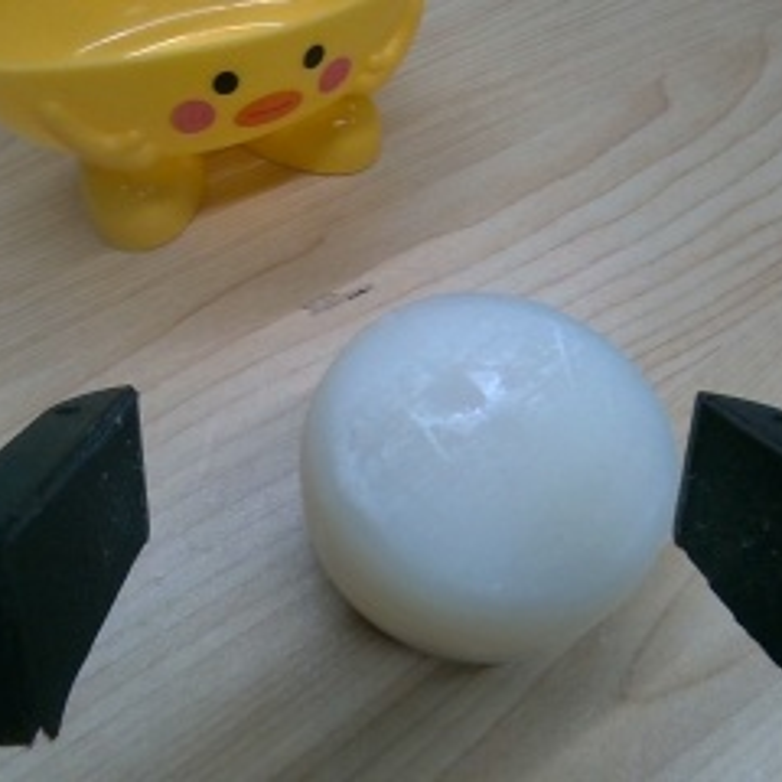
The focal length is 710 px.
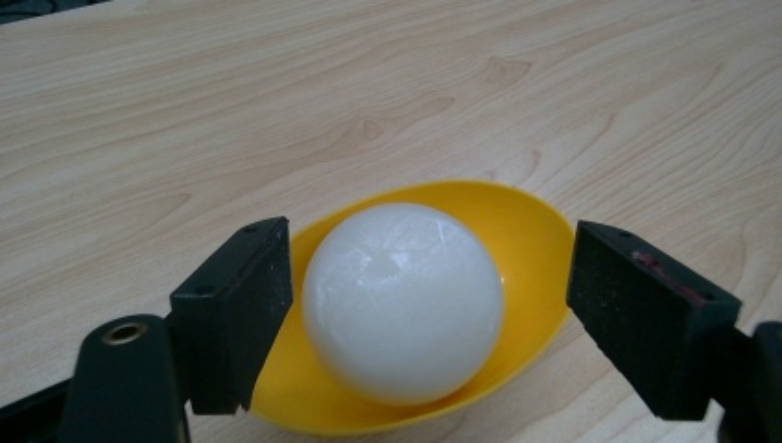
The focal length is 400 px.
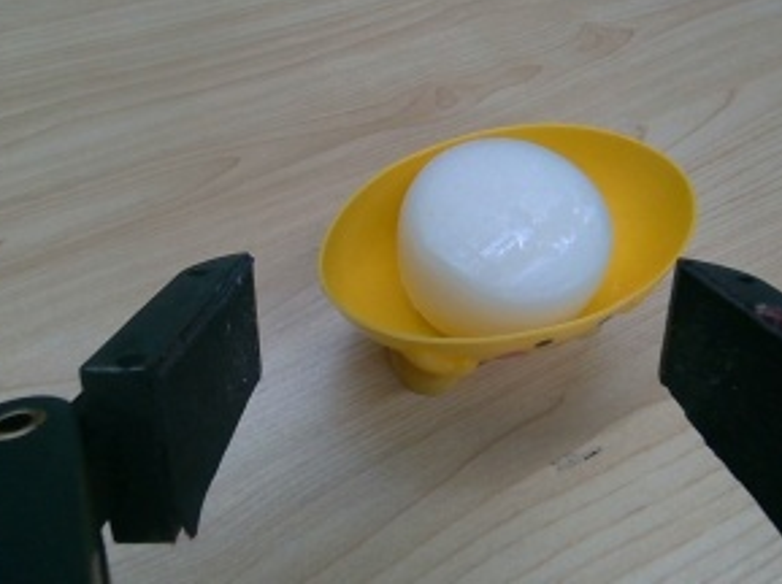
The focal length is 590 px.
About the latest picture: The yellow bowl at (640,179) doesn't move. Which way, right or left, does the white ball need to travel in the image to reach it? right
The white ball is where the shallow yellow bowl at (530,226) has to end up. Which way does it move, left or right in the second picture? left
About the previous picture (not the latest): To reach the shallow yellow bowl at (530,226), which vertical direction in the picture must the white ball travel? up
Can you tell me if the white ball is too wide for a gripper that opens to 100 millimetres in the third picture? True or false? false
